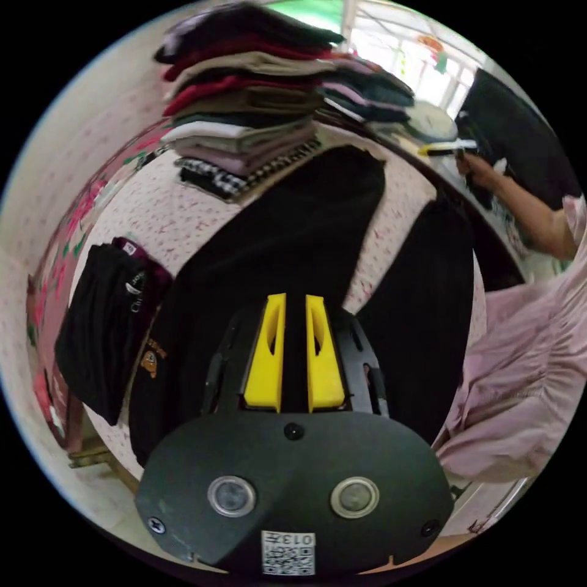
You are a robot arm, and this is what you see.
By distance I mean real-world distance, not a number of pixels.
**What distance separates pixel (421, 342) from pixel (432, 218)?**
Approx. 13.2 inches

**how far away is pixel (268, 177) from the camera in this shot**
Approx. 15.1 inches

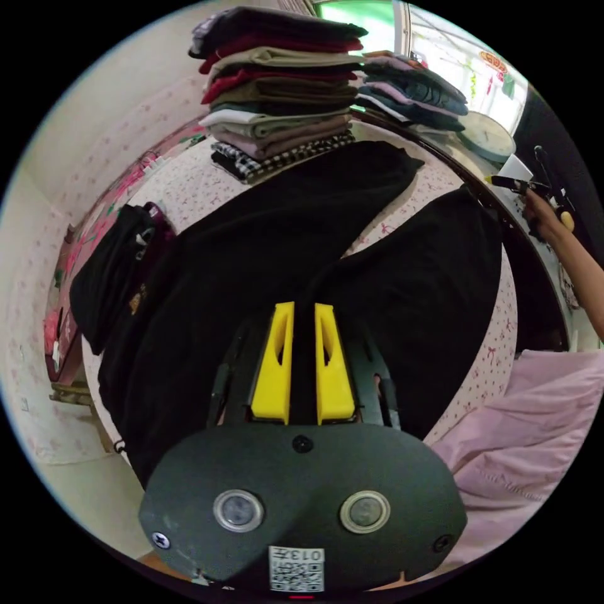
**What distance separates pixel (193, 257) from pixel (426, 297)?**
Approx. 16.3 inches

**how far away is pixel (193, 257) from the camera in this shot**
Approx. 11.3 inches

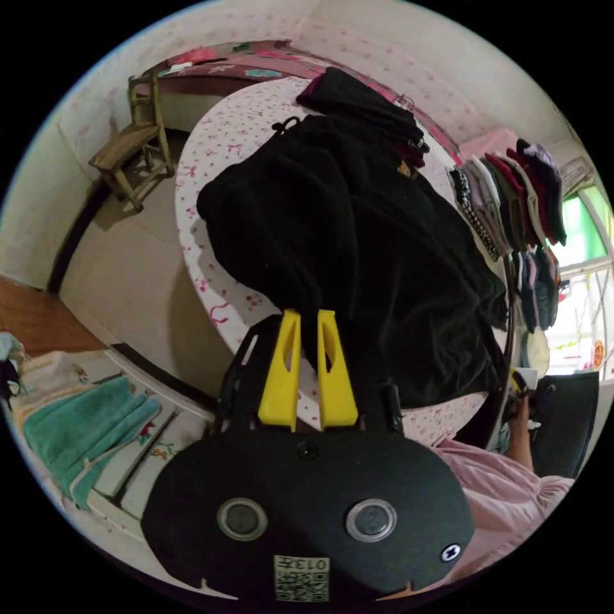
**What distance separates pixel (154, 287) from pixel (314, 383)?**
Approx. 45.0 inches

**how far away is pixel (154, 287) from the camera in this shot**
Approx. 32.8 inches

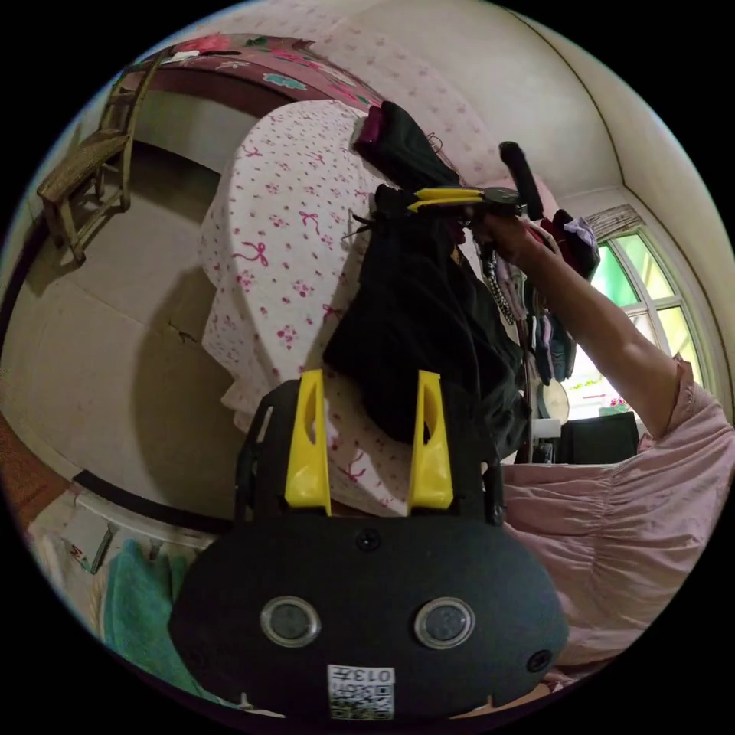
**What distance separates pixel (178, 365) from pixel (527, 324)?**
Approx. 73.1 inches

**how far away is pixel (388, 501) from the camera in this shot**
Approx. 9.0 inches

